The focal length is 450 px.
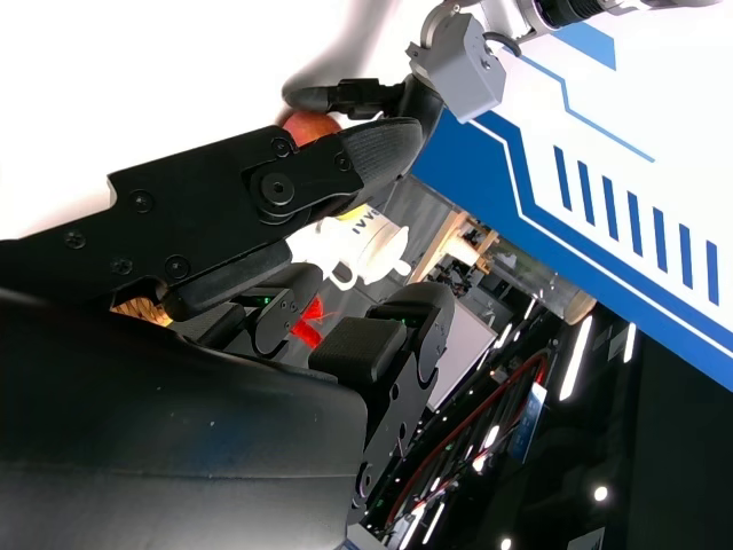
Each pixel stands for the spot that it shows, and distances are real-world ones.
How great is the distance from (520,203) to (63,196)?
1.094m

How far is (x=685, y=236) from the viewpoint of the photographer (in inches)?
40.09

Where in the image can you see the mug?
(362, 246)

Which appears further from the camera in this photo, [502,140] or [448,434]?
[448,434]

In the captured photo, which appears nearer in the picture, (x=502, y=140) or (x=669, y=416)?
(x=502, y=140)

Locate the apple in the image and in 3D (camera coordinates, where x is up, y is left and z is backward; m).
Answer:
(307, 124), at (0.135, 0.054, -0.395)

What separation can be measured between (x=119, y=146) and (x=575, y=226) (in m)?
1.097

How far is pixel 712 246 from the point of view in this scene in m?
1.000

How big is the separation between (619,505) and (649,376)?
1190 millimetres

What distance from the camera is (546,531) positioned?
12.229 ft

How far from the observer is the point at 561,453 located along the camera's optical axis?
13.846 feet

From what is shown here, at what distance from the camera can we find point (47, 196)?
248 millimetres

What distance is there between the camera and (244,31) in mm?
297

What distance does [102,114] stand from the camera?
0.246 metres

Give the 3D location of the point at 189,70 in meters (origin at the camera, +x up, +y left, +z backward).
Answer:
(0.129, 0.112, -0.278)

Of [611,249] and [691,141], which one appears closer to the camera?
[691,141]

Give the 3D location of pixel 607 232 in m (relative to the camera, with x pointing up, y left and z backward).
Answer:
(0.114, -0.584, -1.103)

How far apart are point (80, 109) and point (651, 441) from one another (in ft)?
13.895

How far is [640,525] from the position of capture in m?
3.107
